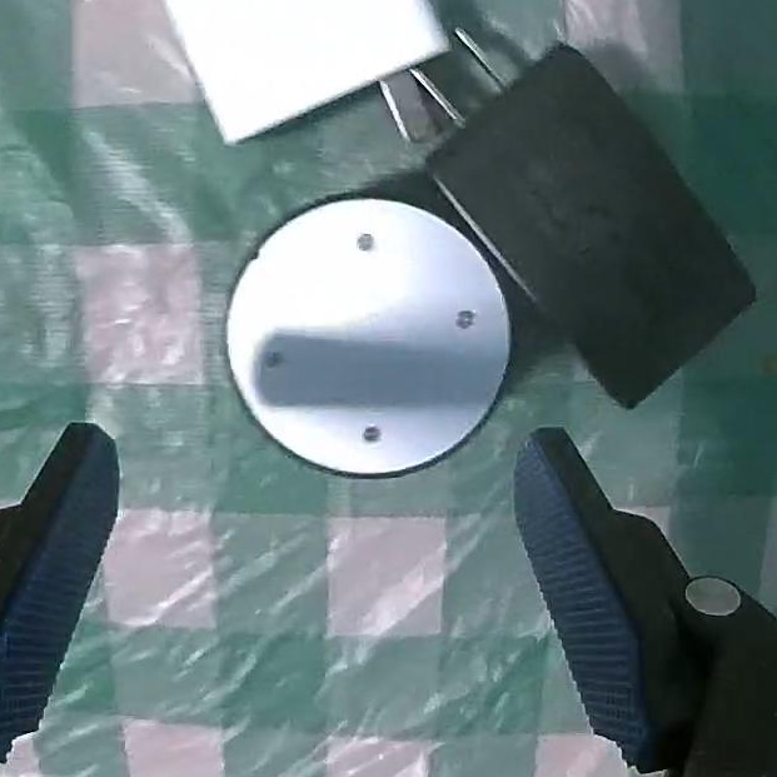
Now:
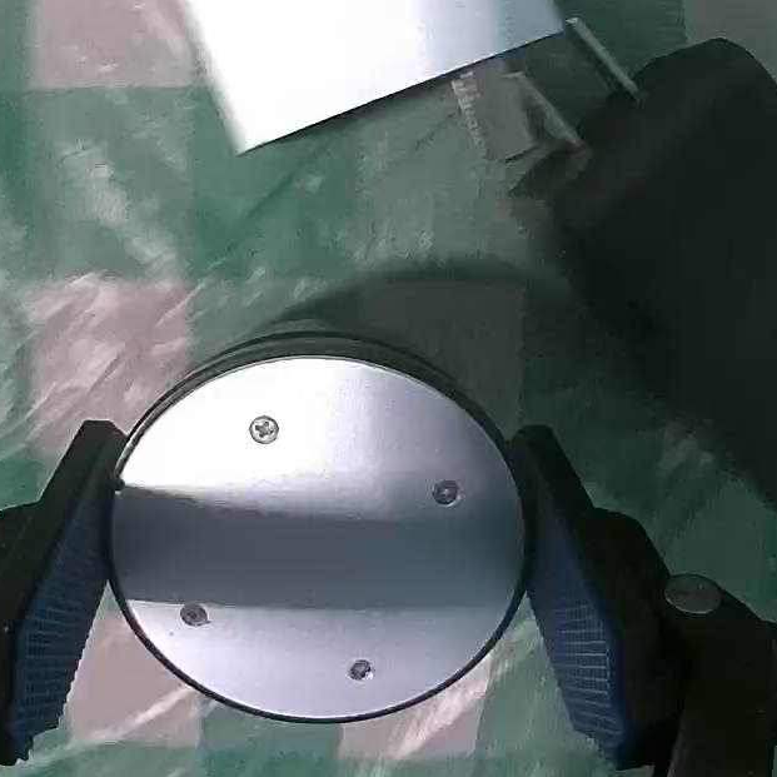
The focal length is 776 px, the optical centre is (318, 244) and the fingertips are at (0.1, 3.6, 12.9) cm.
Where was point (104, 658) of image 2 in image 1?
[135, 553]
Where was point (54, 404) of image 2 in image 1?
[100, 339]
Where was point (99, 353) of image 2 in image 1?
[133, 300]
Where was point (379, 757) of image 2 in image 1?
[361, 636]
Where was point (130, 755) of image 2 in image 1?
[158, 638]
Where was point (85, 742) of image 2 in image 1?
[121, 630]
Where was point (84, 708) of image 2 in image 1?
[120, 599]
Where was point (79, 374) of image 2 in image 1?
[118, 316]
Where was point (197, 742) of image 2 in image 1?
[213, 624]
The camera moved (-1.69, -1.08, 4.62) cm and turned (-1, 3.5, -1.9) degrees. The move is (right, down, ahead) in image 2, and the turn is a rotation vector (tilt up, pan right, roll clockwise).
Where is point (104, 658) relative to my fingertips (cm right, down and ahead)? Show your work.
In image 1: (135, 553)
Lens distortion: too large to triangulate
Estimated depth ~ 14.2 cm
Right of the camera ~ -4.5 cm
Down from the camera ~ 8.7 cm
Offset = (right, down, depth) - fingertips = (-4.5, 8.7, 14.2) - (0.1, 3.6, 12.9) = (-4.6, 5.1, 1.3) cm
Would closing now pinch that exact spot? no
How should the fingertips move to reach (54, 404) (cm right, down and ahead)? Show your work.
In image 1: (100, 339)
Lens distortion: significant, but it mostly cancels in the depth
Without the rotation = (100, 339) rotated by (1, -3.5, 1.9) degrees = (45, 319)
Shift in y = 319 - 404 = -85 px
Pixels from centre = 319 - 244 = 75 px
Depth = (focal length * move down - pixels from centre * move ahead) / shift = (776 * (-1.08) - 75 * 4.62) / (-85) = (-838.08 - 346.5) / (-85) = -1184.58 / (-85) = 13.9 cm
Right of the camera ~ -5.0 cm
Down from the camera ~ 3.0 cm
Offset = (right, down, depth) - fingertips = (-5.0, 3.0, 13.9) - (0.1, 3.6, 12.9) = (-5.1, -0.6, 1.0) cm
Would closing now pinch that exact spot? no
